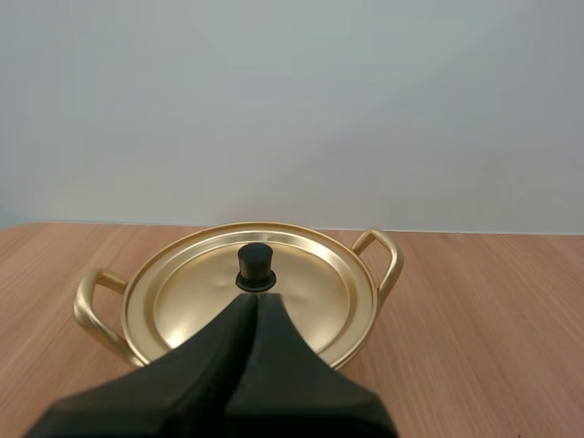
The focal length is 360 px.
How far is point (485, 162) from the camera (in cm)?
41.2
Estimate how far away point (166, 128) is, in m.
0.389
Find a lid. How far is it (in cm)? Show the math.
Position in the image: (301, 284)
Edge pixels: (126, 290), (375, 296)
Apparent span = sqrt((375 - 126)^2 + (296 - 290)^2) = 249 px
True span ≈ 16.5 cm
Distance from the camera = focal length * true span / apparent span = 360 * 16.5 / 249 = 23.9 cm
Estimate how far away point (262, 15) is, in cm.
33.4
